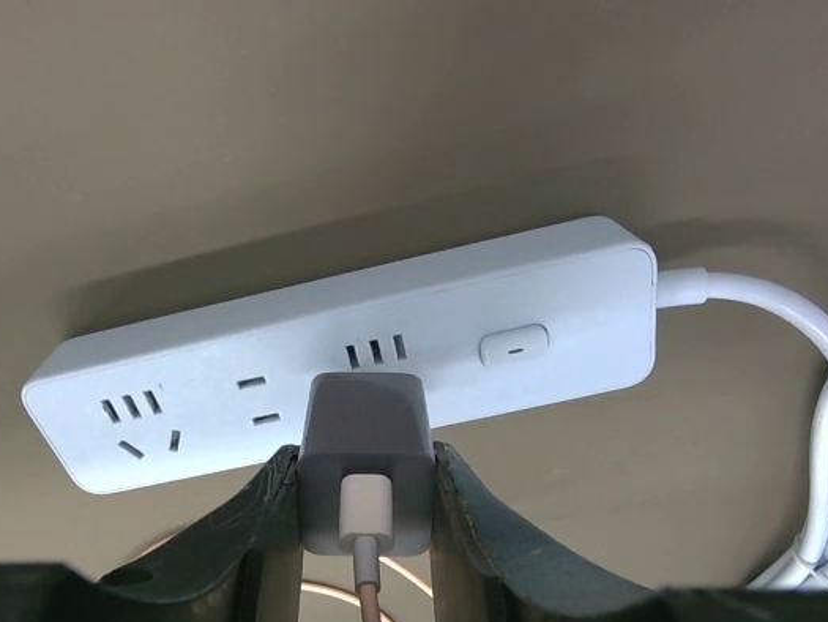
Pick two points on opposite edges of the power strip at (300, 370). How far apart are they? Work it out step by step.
Physical span ≈ 17.3 cm
Endpoints: (39, 430), (655, 291)
Apparent span = sqrt((655 - 39)^2 + (430 - 291)^2) = 631 px
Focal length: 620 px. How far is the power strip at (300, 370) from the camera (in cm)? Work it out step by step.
Depth = focal length * physical span / apparent span = 620 * 17.3 / 631 = 17.0 cm
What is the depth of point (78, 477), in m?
0.186
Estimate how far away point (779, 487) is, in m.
0.230
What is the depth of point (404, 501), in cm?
13.0
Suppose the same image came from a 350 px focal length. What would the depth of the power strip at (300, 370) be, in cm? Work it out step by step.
Depth = focal length * physical span / apparent span = 350 * 17.3 / 631 = 9.6 cm
